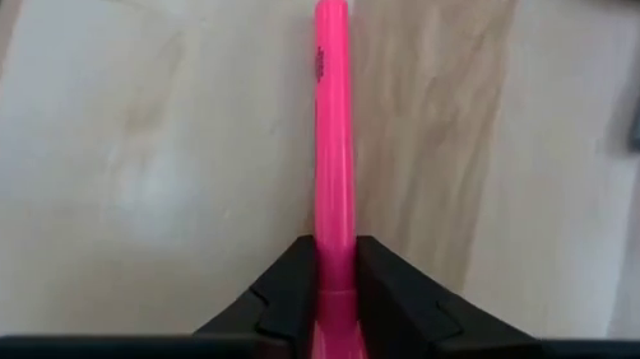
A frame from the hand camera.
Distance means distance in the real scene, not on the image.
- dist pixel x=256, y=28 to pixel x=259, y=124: 0.8 inches
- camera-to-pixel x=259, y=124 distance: 3.6 inches
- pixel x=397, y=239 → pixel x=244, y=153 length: 1.6 inches
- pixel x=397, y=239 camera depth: 3.7 inches
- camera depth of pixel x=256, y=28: 3.6 inches
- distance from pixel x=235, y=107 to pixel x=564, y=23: 3.1 inches
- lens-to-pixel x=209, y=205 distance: 3.6 inches
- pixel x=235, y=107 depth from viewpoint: 3.6 inches
